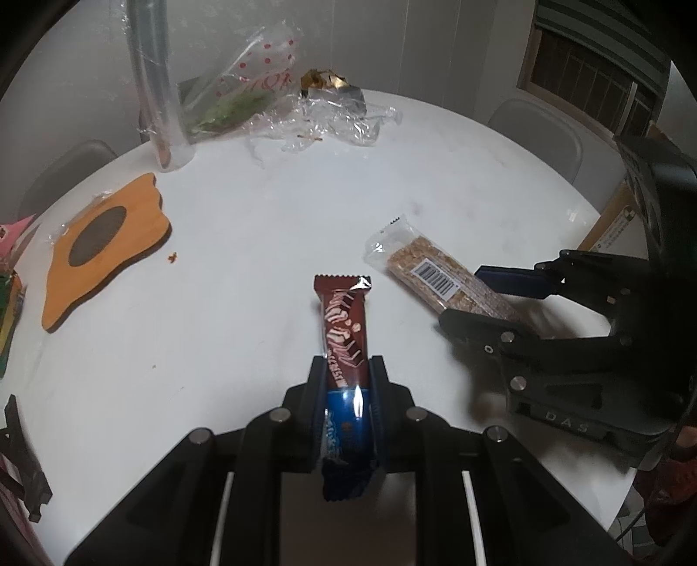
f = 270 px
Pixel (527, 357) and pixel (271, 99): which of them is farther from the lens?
Pixel (271, 99) sits farther back.
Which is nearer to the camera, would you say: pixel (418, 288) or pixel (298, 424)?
Pixel (298, 424), it seems.
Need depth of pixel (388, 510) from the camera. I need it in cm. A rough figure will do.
I'd estimate 10 cm.
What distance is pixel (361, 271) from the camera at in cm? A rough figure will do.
19 cm from the camera.
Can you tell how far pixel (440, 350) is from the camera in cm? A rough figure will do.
I'd say 15 cm.
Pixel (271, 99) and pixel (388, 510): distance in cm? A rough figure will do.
Close to 46 cm.
